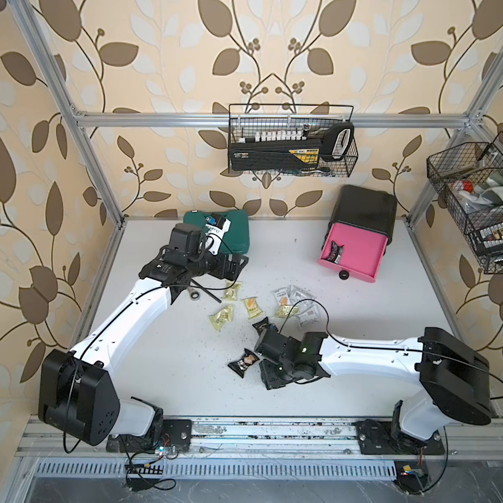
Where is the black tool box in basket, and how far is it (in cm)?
(266, 151), 83.4 cm
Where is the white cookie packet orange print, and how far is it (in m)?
(282, 295), 0.993 m
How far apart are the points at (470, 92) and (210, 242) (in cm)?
85.8
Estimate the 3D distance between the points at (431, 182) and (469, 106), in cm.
25.3
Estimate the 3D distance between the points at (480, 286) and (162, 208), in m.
1.11
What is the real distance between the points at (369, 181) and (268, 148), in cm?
49.0
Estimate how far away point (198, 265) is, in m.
0.68
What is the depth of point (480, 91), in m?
0.87
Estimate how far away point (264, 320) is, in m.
0.95
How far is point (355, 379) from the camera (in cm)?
85.5
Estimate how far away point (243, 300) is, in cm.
98.4
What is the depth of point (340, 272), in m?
0.94
